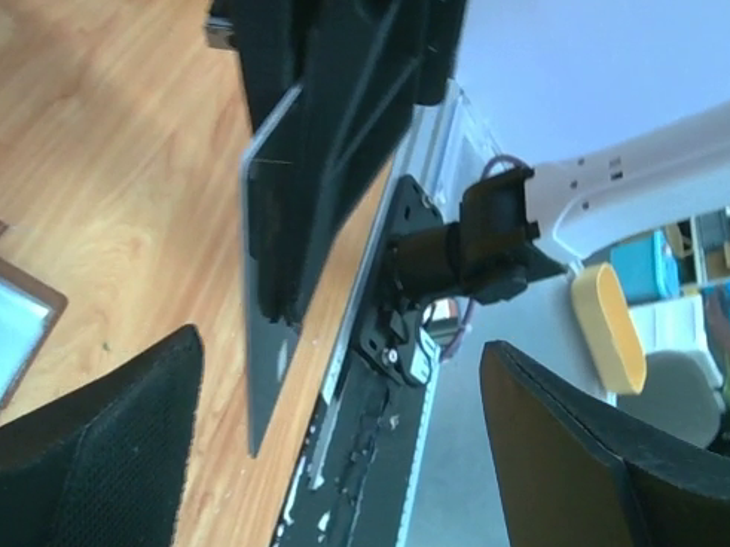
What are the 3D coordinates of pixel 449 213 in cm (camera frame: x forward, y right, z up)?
(68.3, 8.9, 6.4)

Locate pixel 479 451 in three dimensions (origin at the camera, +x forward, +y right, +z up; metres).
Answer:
(0.621, 0.109, -0.170)

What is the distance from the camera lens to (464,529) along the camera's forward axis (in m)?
0.571

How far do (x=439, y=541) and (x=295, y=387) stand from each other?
20.3 cm

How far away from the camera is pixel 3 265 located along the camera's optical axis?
280 millimetres

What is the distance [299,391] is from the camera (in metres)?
0.444

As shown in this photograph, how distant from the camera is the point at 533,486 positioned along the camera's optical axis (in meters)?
0.106

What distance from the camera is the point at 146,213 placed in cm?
37.3

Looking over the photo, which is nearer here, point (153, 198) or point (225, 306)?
point (153, 198)

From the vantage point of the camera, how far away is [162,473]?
116 millimetres

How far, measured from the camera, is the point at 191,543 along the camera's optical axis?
351mm

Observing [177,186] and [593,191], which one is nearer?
[177,186]

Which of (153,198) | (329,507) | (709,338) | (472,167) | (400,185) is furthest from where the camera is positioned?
(709,338)

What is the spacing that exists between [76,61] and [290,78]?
26.6 centimetres

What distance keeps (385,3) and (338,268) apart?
0.375 metres

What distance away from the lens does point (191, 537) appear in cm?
35.1

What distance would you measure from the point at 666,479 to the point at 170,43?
1.378 ft

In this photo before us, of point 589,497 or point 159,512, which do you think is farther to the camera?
point 159,512

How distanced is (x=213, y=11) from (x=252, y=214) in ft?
0.272

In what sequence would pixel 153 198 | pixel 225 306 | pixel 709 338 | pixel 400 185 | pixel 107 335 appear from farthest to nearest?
pixel 709 338 → pixel 400 185 → pixel 225 306 → pixel 153 198 → pixel 107 335

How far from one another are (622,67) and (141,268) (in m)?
0.592

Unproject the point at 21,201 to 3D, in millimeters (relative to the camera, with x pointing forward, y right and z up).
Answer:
(313, -172, 36)

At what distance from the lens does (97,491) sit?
0.277ft
